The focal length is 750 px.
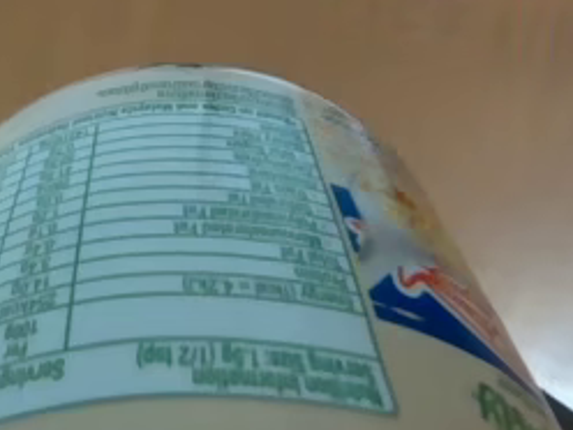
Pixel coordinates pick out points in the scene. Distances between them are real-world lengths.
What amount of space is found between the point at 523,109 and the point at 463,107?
1.7cm

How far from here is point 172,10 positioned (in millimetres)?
281

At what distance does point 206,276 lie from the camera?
0.211 ft

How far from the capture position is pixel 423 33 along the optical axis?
0.229 metres

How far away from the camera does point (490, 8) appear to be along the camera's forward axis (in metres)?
0.217

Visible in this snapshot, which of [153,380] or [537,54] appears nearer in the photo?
[153,380]

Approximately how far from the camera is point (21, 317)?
0.061 meters

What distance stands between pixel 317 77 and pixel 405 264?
0.184 meters

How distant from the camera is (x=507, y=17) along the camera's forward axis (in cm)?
21.6

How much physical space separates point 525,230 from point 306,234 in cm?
16.4

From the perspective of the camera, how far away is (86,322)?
0.060 metres

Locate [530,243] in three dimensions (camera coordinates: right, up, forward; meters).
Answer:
(0.066, -0.007, 0.221)

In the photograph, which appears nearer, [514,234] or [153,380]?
[153,380]

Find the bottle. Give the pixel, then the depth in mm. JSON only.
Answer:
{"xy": [199, 324], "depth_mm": 60}

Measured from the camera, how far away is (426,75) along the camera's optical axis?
230mm

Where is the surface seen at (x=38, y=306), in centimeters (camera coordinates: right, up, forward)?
(-2.1, -0.8, 6.2)

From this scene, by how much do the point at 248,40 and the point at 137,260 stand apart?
0.210m
